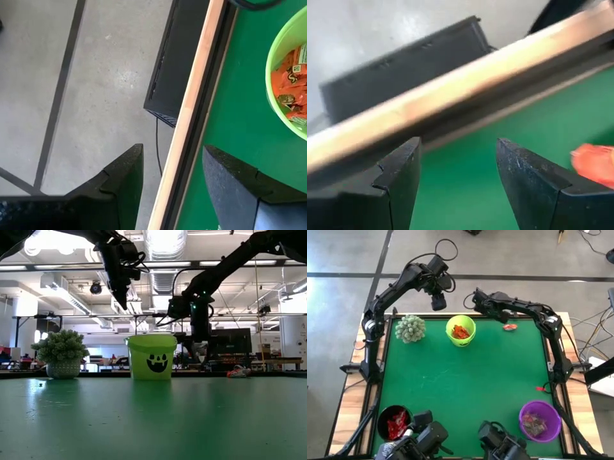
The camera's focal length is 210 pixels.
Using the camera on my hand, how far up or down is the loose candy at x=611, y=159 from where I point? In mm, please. down: 19
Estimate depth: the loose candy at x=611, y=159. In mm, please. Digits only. 134
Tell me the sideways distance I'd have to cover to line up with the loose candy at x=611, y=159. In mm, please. right: 99
